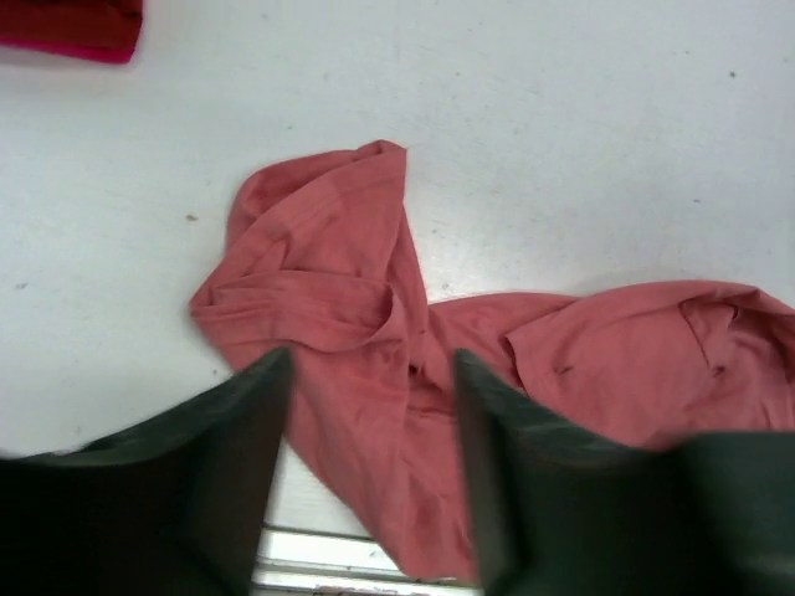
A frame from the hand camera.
In the direction the gripper is pointing, how far off is the red cloth at (650, 363)?
Options: 0.137 m | 0.078 m
Answer: 0.137 m
Test item: indicate whether the red cloth at (650, 363) is located left or right of the gripper.
Options: right | left
Answer: right
